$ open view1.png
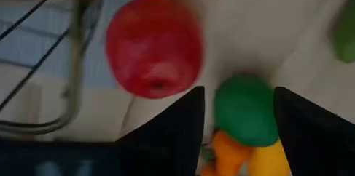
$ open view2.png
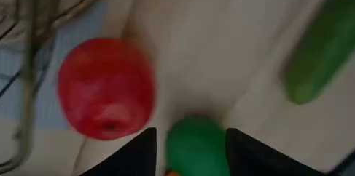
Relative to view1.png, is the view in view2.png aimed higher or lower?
Higher.
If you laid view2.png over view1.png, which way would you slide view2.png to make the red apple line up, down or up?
Up.
